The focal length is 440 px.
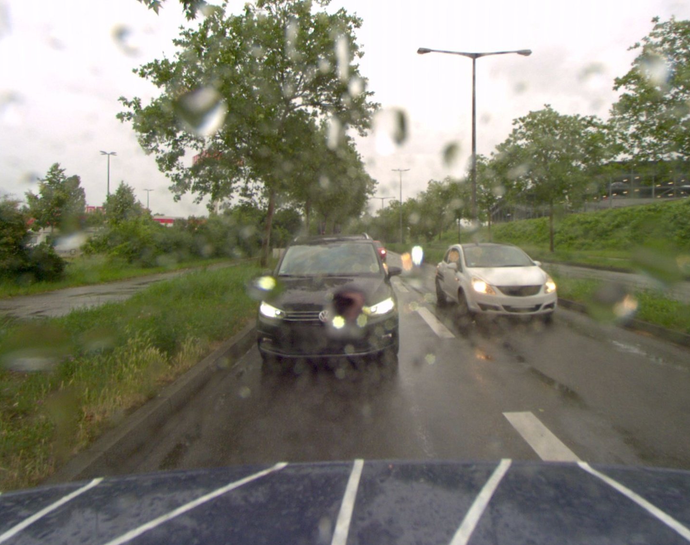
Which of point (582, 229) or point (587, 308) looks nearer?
point (587, 308)

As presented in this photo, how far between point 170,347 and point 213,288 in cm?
599

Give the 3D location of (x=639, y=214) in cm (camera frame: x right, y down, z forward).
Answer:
(3256, -640, 4670)

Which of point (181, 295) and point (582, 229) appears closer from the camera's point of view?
point (181, 295)

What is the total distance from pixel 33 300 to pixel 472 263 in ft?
40.2

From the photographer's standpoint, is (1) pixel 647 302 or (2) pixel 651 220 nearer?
(1) pixel 647 302

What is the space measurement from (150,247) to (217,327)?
16758 mm

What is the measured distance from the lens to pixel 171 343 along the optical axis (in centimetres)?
546

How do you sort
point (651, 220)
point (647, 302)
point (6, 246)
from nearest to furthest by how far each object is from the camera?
1. point (647, 302)
2. point (6, 246)
3. point (651, 220)

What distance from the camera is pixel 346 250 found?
672cm

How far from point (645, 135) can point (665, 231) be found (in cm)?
2489

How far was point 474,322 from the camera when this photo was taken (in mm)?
8352

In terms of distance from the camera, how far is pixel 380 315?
17.4 ft

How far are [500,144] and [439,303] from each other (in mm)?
25930

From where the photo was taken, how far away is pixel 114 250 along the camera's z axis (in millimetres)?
20893

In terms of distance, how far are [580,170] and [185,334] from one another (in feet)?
89.8

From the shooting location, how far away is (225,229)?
113 feet

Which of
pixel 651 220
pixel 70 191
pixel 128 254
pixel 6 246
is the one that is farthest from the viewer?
pixel 651 220

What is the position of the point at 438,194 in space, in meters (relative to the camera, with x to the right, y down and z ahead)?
(16.07, -13.39, 73.84)

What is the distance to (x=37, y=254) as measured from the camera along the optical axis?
14.9 metres

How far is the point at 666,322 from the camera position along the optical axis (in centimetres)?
677

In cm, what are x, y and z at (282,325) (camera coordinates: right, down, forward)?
(-73, 61, 518)

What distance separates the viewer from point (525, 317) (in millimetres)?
7715
